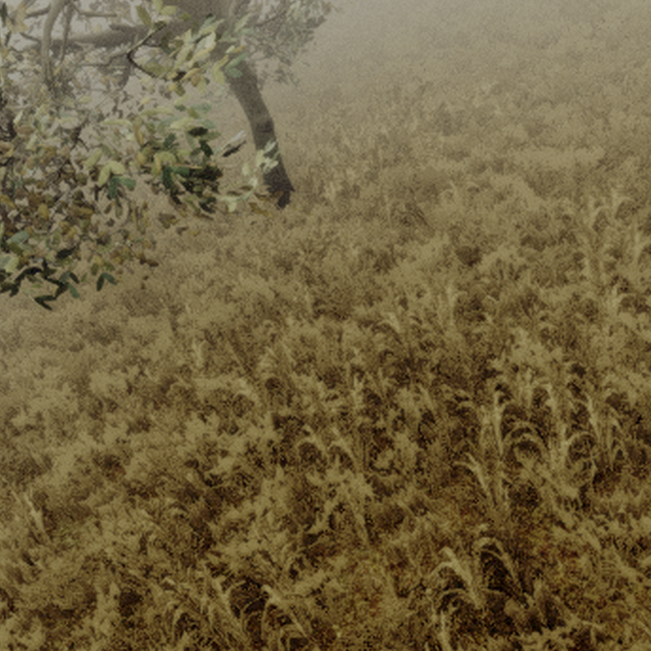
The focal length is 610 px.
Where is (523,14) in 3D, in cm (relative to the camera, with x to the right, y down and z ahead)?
(523, -825, 1529)

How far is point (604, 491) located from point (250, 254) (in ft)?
19.6

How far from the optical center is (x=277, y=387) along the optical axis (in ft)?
21.3

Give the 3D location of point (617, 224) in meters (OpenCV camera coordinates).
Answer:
(2.84, -1.00, 5.79)

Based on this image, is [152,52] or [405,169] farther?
[152,52]

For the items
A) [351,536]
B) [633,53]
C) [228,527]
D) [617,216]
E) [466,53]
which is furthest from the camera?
[466,53]

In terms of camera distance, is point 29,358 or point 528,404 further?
point 29,358

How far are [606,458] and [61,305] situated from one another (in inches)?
312

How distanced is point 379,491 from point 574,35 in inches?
439

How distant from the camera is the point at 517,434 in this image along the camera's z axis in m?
4.78

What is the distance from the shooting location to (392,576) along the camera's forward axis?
4.31 m

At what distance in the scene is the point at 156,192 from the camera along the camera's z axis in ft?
20.5

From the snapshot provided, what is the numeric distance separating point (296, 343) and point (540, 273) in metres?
2.59

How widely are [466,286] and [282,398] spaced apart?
7.16 ft

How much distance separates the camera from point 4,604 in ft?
16.1

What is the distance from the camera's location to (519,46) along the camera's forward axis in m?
13.2

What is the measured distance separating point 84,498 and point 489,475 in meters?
3.99

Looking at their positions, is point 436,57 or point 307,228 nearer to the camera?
point 307,228

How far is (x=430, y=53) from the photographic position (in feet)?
51.9

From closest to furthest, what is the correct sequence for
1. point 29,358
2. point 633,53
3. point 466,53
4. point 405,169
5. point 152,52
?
point 29,358 → point 405,169 → point 633,53 → point 152,52 → point 466,53

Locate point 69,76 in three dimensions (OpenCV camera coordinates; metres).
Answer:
(-3.54, -3.47, 8.16)

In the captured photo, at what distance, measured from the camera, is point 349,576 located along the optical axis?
408 centimetres

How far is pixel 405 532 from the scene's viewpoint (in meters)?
4.43
